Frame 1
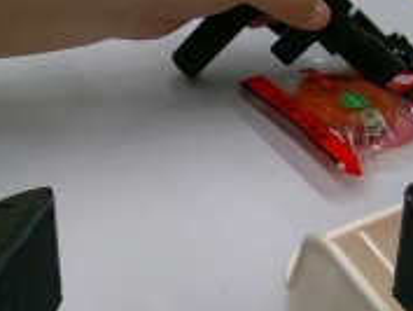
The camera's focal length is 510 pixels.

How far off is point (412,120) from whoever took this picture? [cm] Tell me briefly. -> Depth: 32.5 centimeters.
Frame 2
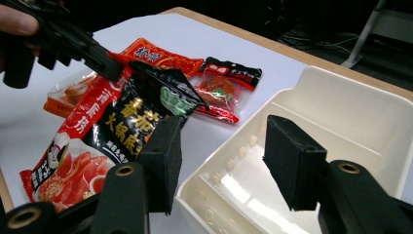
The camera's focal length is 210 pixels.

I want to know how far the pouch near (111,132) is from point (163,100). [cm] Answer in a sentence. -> I get 6.5 centimeters.
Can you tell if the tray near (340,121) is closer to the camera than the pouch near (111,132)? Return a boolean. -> False
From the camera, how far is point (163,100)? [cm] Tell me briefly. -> Maybe 21.4 centimeters.
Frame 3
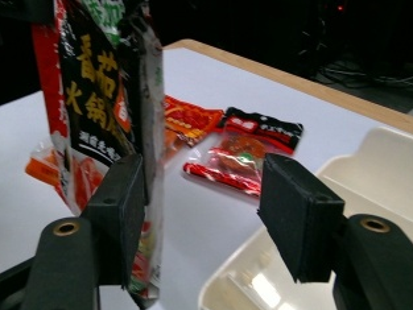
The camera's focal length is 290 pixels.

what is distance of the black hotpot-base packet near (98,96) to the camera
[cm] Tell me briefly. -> 15.0 centimeters, roughly.
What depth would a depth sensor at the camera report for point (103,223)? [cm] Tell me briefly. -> Roughly 6.8 centimeters from the viewpoint.
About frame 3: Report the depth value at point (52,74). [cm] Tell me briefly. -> Somewhere near 18.1 centimeters.
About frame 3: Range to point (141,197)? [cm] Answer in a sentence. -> Its depth is about 9.1 centimeters.
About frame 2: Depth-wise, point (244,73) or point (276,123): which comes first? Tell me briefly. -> Looks like point (276,123).
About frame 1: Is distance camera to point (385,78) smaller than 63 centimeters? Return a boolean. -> True
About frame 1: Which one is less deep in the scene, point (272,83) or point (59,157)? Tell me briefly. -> Point (59,157), it seems.
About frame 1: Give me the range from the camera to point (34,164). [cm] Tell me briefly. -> 29.7 centimeters from the camera.
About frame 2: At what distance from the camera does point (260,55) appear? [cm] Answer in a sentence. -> It's roughly 45.9 centimeters from the lens.
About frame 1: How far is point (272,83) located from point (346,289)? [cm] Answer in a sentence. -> It's about 23.8 centimeters.
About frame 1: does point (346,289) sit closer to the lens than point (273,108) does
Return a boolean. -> True
